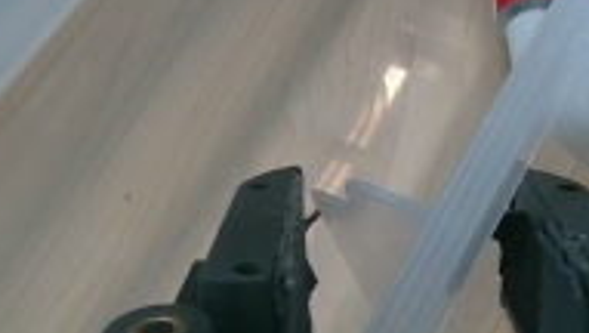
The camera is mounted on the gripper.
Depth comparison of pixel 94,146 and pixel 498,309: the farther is pixel 94,146.
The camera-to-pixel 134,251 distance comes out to 200 mm.
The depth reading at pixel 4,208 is 220 mm.
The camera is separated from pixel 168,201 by 206 mm.
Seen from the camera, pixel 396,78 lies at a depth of 207 mm.
